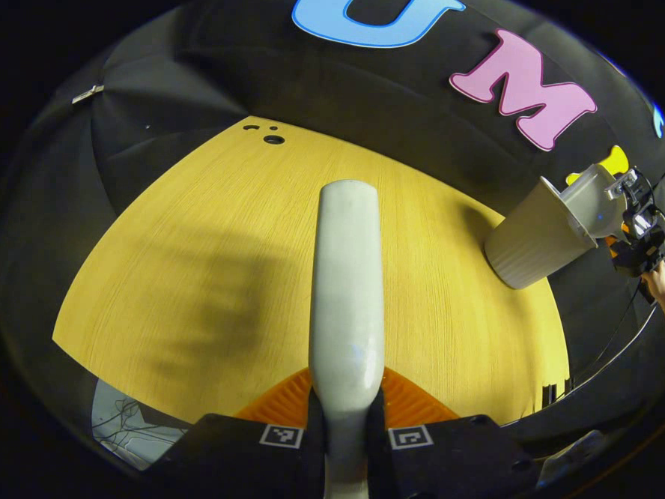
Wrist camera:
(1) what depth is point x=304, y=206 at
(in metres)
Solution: 0.404
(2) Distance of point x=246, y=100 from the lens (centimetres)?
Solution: 52.3
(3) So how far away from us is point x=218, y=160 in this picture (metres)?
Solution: 0.420
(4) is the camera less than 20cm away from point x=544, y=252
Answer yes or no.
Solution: no
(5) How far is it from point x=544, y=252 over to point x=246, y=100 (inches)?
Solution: 33.5
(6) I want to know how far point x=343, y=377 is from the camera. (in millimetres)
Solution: 95
